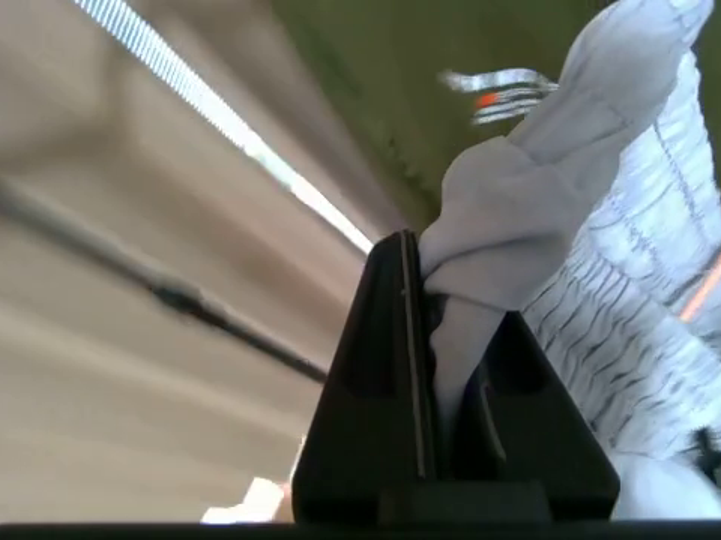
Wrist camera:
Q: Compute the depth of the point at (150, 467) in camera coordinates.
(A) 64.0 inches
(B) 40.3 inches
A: (B)
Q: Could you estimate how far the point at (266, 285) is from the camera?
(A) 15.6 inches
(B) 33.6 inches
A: (B)
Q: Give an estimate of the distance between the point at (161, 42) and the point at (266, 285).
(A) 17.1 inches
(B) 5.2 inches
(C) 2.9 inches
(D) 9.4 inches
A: (A)
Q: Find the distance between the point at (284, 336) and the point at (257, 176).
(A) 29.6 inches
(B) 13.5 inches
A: (B)
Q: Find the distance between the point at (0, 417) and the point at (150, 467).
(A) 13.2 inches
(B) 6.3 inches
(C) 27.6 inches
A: (A)
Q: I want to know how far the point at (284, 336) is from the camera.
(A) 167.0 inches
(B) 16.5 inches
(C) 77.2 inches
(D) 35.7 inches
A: (D)
